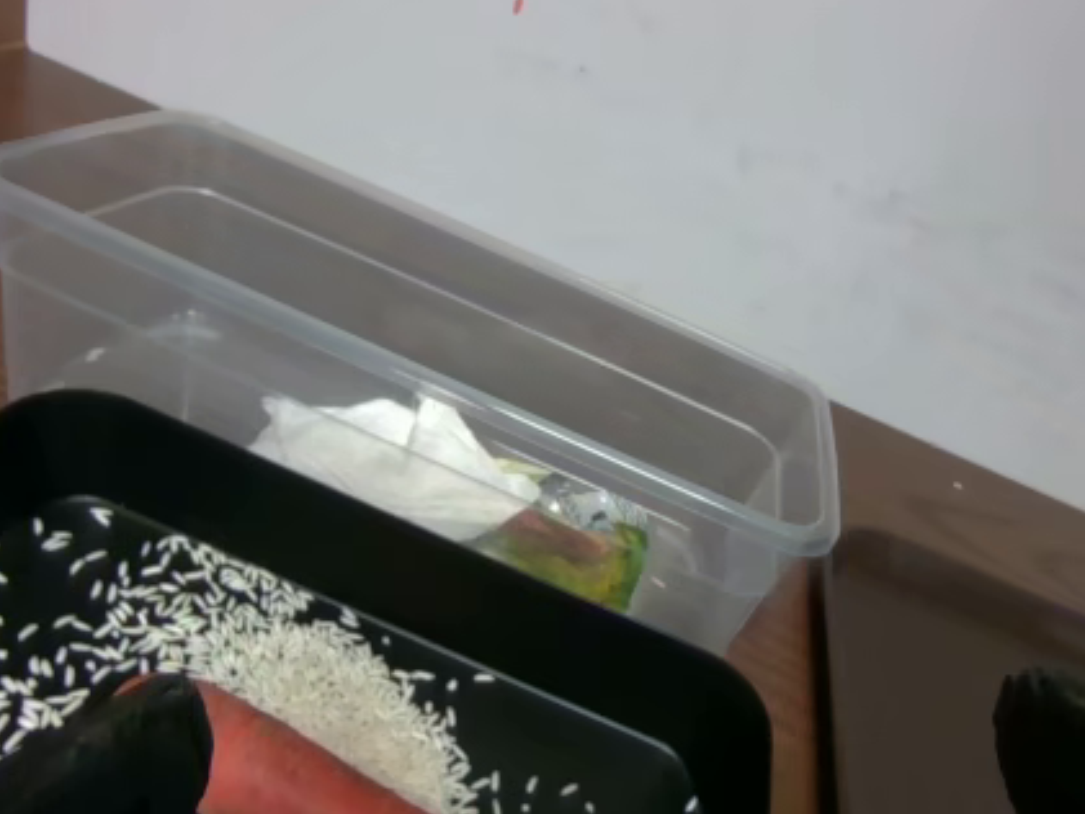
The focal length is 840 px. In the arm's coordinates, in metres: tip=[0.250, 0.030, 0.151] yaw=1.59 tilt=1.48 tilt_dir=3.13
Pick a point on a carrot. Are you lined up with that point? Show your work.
Carrot: at (287, 794)
Going straight down, the gripper lands: below the image
Error right in the image ~ -0.032 m
Error up in the image ~ 0.067 m
Image right, in the arm's axes = (cos(yaw), sin(yaw)) = (cos(1.59), sin(1.59)) = (-0.019, 1.000)
Image up, in the arm's axes = (-sin(yaw), cos(yaw)) = (-1.000, -0.019)
Move = error right * image right + error up * image up = -0.032 * (-0.019, 1.000) + 0.067 * (-1.000, -0.019) = (-0.066, -0.033) m
New position = tip + move = (0.250, 0.030) + (-0.066, -0.033) = (0.184, -0.003) m
Length of the move = sqrt((-0.066)**2 + (-0.033)**2) = 0.074 m
Lined up (within 0.02 m)? 0.074 >= 0.02, so no
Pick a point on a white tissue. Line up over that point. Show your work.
White tissue: at (403, 457)
Going straight down, the gripper lands: below the image
Error right in the image ~ -0.033 m
Error up in the image ~ 0.189 m
Image right, in the arm's axes = (cos(yaw), sin(yaw)) = (cos(1.59), sin(1.59)) = (-0.019, 1.000)
Image up, in the arm's axes = (-sin(yaw), cos(yaw)) = (-1.000, -0.019)
Move = error right * image right + error up * image up = -0.033 * (-0.019, 1.000) + 0.189 * (-1.000, -0.019) = (-0.188, -0.037) m
New position = tip + move = (0.250, 0.030) + (-0.188, -0.037) = (0.062, -0.007) m
Length of the move = sqrt((-0.188)**2 + (-0.037)**2) = 0.192 m
Lined up before moving (within 0.02 m)? 0.192 >= 0.02, so no
